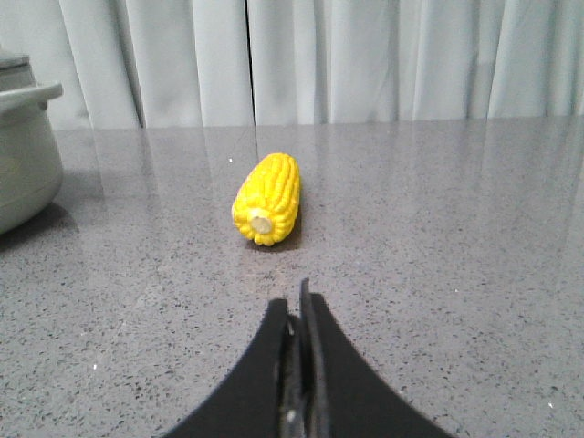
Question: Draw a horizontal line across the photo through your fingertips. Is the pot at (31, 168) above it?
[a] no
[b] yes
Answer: [b] yes

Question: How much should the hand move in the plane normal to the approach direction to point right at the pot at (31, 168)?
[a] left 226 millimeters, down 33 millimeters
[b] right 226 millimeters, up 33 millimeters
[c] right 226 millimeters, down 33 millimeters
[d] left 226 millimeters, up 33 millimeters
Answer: [a] left 226 millimeters, down 33 millimeters

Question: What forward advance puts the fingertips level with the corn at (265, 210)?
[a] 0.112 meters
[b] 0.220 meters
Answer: [b] 0.220 meters

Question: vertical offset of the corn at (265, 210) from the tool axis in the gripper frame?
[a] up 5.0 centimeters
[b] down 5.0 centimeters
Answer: [b] down 5.0 centimeters

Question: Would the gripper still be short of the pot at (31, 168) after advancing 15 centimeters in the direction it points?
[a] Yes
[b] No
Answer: [a] Yes

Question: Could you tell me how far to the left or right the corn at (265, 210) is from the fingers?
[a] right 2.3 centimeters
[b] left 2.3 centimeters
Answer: [b] left 2.3 centimeters

